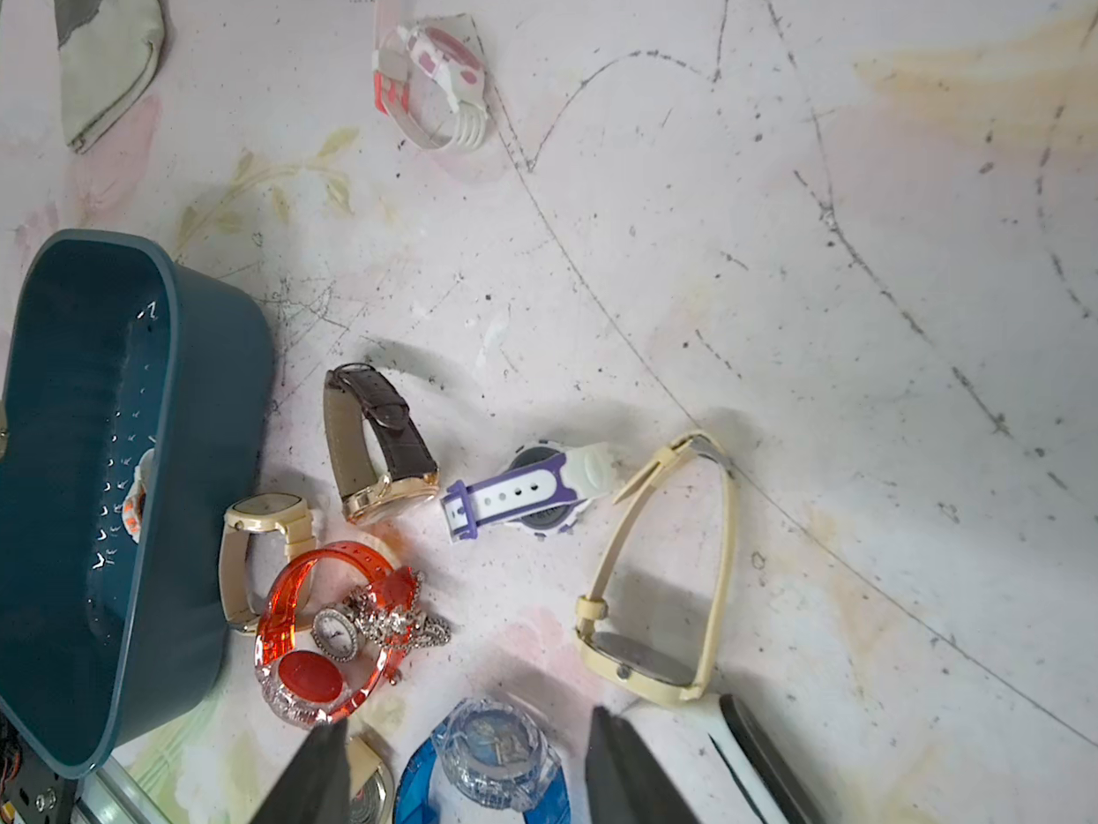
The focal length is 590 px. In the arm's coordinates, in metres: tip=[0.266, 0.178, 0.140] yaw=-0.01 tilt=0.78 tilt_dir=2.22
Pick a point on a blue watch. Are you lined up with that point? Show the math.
Blue watch: at (490, 745)
Going straight down, the gripper lands at: (658, 620)
Error right in the image ≈ -0.053 m
Error up in the image ≈ -0.041 m
Image right, in the arm's axes = (cos(yaw), sin(yaw)) = (cos(-0.01), sin(-0.01)) = (1.000, -0.010)
Image up, in the arm's axes = (-sin(yaw), cos(yaw)) = (0.010, 1.000)
Move = error right * image right + error up * image up = -0.053 * (1.000, -0.010) + (-0.041) * (0.010, 1.000) = (-0.053, -0.040) m
Target = tip + move = (0.266, 0.178) + (-0.053, -0.040) = (0.213, 0.138) m
Length of the move = sqrt((-0.053)^2 + (-0.040)^2) = 0.066 m
Lined up (within 0.02 m)? 0.066 >= 0.02, so no
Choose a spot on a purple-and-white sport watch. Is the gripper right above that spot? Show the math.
Purple-and-white sport watch: at (555, 477)
Going straight down, the gripper lands at: (658, 620)
Error right in the image ≈ -0.022 m
Error up in the image ≈ 0.046 m
Image right, in the arm's axes = (cos(yaw), sin(yaw)) = (cos(-0.01), sin(-0.01)) = (1.000, -0.010)
Image up, in the arm's axes = (-sin(yaw), cos(yaw)) = (0.010, 1.000)
Move = error right * image right + error up * image up = -0.022 * (1.000, -0.010) + 0.046 * (0.010, 1.000) = (-0.022, 0.046) m
Target = tip + move = (0.266, 0.178) + (-0.022, 0.046) = (0.244, 0.224) m
Length of the move = sqrt((-0.022)^2 + 0.046^2) = 0.051 m
Lined up (within 0.02 m)? 0.051 >= 0.02, so no
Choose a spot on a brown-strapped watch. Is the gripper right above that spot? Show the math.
Brown-strapped watch: at (361, 396)
Going straight down, the gripper lands at: (658, 620)
Error right in the image ≈ -0.108 m
Error up in the image ≈ 0.077 m
Image right, in the arm's axes = (cos(yaw), sin(yaw)) = (cos(-0.01), sin(-0.01)) = (1.000, -0.010)
Image up, in the arm's axes = (-sin(yaw), cos(yaw)) = (0.010, 1.000)
Move = error right * image right + error up * image up = -0.108 * (1.000, -0.010) + 0.077 * (0.010, 1.000) = (-0.107, 0.078) m
Target = tip + move = (0.266, 0.178) + (-0.107, 0.078) = (0.159, 0.256) m
Length of the move = sqrt((-0.107)^2 + 0.078^2) = 0.132 m
Lined up (within 0.02 m)? 0.132 >= 0.02, so no
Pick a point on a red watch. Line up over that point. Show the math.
Red watch: at (314, 690)
Going straight down, the gripper lands at: (658, 620)
Error right in the image ≈ -0.139 m
Error up in the image ≈ -0.036 m
Image right, in the arm's axes = (cos(yaw), sin(yaw)) = (cos(-0.01), sin(-0.01)) = (1.000, -0.010)
Image up, in the arm's axes = (-sin(yaw), cos(yaw)) = (0.010, 1.000)
Move = error right * image right + error up * image up = -0.139 * (1.000, -0.010) + (-0.036) * (0.010, 1.000) = (-0.139, -0.035) m
Target = tip + move = (0.266, 0.178) + (-0.139, -0.035) = (0.127, 0.143) m
Length of the move = sqrt((-0.139)^2 + (-0.035)^2) = 0.143 m
Lined up before moving (within 0.02 m)? 0.143 >= 0.02, so no
